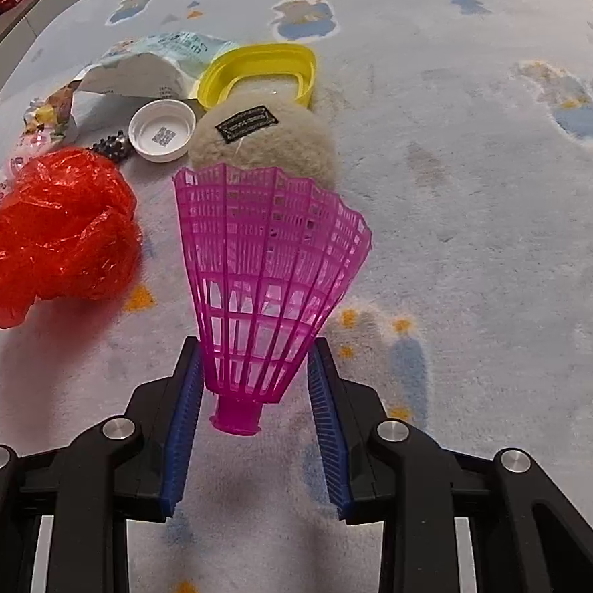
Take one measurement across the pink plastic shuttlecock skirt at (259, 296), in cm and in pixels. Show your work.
True size: about 4.1 cm
Opposite edges: (194, 305), (349, 284)
Size in pixels = sqrt((349 - 194)^2 + (305 - 284)^2) = 156 px
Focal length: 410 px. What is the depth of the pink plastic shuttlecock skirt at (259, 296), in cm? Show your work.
Distance from the camera = focal length * true size / size in pixels = 410 * 4.1 / 156 = 10.8 cm
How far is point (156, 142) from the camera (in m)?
0.237
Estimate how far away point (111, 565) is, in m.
0.043
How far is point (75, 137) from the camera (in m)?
0.273
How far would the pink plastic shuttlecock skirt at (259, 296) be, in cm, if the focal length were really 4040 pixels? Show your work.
Distance from the camera = focal length * true size / size in pixels = 4040 * 4.1 / 156 = 106.2 cm
